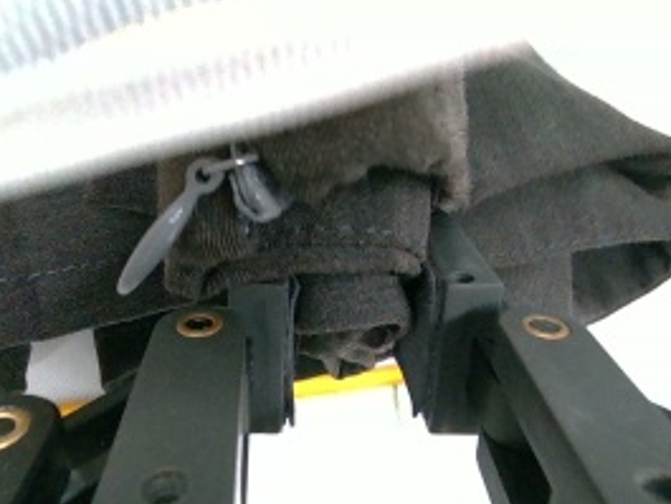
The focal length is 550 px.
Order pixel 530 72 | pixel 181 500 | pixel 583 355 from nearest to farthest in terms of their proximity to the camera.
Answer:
1. pixel 181 500
2. pixel 583 355
3. pixel 530 72

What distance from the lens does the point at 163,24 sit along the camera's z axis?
7.4 cm

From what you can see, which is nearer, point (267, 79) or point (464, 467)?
point (267, 79)

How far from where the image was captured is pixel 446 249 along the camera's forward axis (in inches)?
3.54

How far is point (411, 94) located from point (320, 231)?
25 millimetres

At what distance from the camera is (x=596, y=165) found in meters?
0.130

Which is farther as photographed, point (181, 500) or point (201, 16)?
point (201, 16)

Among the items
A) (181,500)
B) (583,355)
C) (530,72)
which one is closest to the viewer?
(181,500)

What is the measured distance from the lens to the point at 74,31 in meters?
0.073

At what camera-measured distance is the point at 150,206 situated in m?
0.100

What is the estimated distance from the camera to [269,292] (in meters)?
0.081

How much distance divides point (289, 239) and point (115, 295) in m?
0.040

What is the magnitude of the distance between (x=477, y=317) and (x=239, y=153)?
0.044 m

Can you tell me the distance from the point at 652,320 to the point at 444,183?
0.521 ft

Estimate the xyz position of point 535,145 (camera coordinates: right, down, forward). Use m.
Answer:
(0.041, -0.022, 0.117)

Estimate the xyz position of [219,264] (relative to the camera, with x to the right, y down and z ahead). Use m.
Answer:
(-0.019, 0.002, 0.088)

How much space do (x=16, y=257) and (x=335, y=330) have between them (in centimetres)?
6.2

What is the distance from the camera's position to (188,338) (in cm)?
7.2

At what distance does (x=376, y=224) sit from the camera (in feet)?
0.286

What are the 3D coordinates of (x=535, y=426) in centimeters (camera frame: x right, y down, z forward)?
(2.2, 2.0, 6.3)

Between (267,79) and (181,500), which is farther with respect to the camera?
(267,79)

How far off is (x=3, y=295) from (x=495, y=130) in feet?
0.333

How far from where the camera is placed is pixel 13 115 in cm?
7.9
